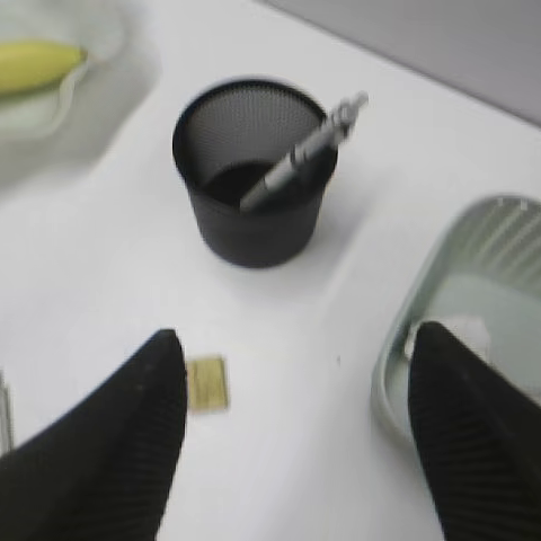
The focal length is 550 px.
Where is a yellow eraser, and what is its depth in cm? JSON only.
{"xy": [207, 393], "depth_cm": 31.6}
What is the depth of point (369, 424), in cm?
32.8
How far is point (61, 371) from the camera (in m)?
0.32
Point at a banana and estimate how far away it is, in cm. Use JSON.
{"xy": [15, 67], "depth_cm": 36.4}
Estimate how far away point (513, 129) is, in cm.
40.6
